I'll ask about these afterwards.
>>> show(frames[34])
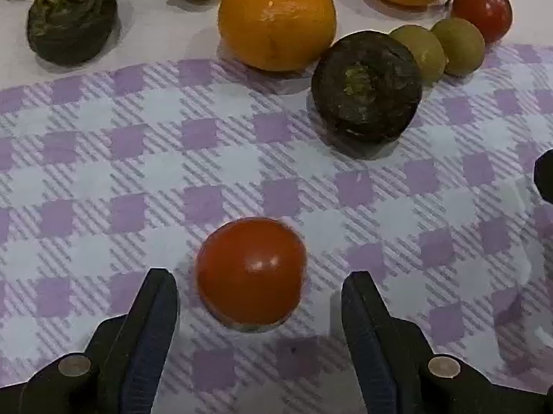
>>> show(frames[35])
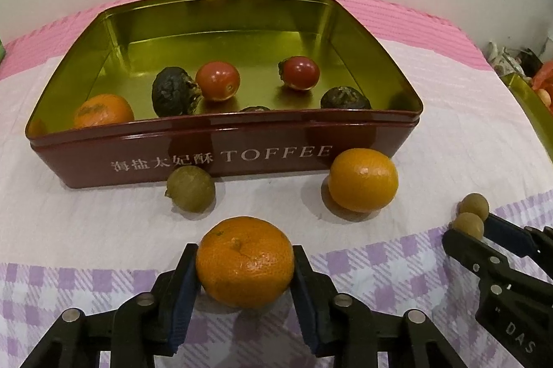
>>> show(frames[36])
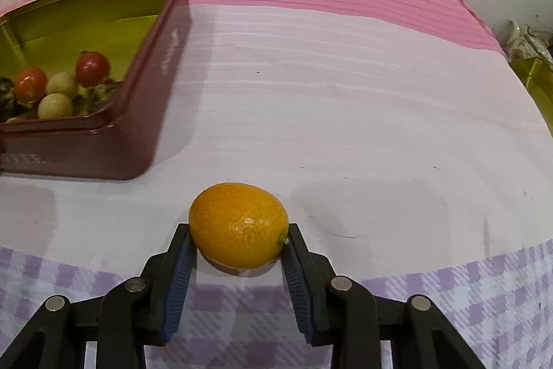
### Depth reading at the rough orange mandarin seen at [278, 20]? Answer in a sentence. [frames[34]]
The camera is separated from the rough orange mandarin seen at [278, 20] by 14.0 cm.

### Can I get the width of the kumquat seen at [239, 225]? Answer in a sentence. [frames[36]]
The estimated width of the kumquat seen at [239, 225] is 4.0 cm.

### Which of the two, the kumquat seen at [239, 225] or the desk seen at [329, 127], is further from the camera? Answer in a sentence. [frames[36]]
As for the kumquat seen at [239, 225] and the desk seen at [329, 127], the farther away is the desk.

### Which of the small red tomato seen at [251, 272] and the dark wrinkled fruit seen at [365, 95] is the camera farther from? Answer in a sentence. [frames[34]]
When the small red tomato seen at [251, 272] and the dark wrinkled fruit seen at [365, 95] are compared by camera distance, the farther is the dark wrinkled fruit.

